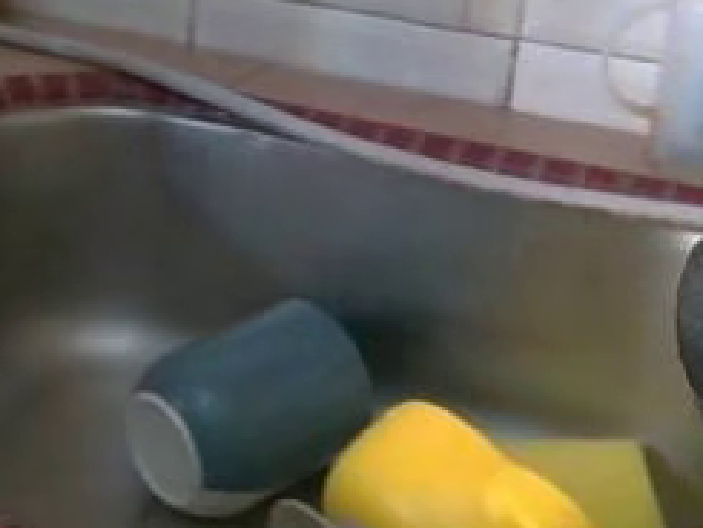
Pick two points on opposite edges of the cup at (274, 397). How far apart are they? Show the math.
True size ≈ 11.1 cm
Opposite edges: (136, 466), (357, 356)
Size in pixels = √((357 - 136)² + (466 - 356)²) = 247 px
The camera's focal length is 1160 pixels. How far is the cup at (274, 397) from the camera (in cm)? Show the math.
Distance = focal length × true size / size in pixels = 1160 × 11.1 / 247 = 52.1 cm
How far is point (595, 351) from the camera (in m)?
0.514
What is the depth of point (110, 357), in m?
0.618
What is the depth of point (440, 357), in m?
0.556
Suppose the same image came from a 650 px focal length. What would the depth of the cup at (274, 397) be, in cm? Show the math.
Distance = focal length × true size / size in pixels = 650 × 11.1 / 247 = 29.2 cm
